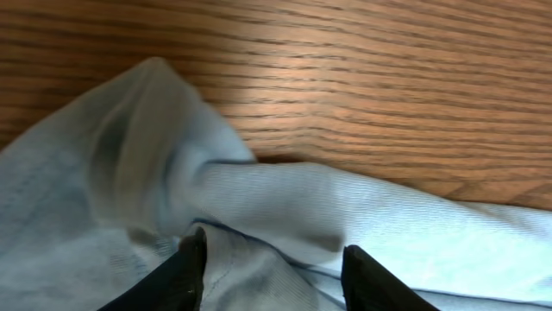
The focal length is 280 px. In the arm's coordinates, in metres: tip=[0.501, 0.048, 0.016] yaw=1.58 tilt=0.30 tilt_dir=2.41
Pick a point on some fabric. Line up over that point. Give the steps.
Fabric: at (136, 160)
Where the gripper would land: (268, 239)
Gap right in the image ≈ -0.044 m
Gap up in the image ≈ 0.031 m
Image right, in the arm's axes = (cos(yaw), sin(yaw)) = (cos(1.58), sin(1.58)) = (-0.009, 1.000)
Image up, in the arm's axes = (-sin(yaw), cos(yaw)) = (-1.000, -0.009)
Move = gap right · image right + gap up · image up = -0.044 · (-0.009, 1.000) + 0.031 · (-1.000, -0.009) = (-0.031, -0.044) m
Target = tip + move = (0.501, 0.048) + (-0.031, -0.044) = (0.470, 0.004) m
Length of the move = √((-0.031)² + (-0.044)²) = 0.054 m
Lined up before moving (within 0.02 m)? 0.054 ≥ 0.02, so no
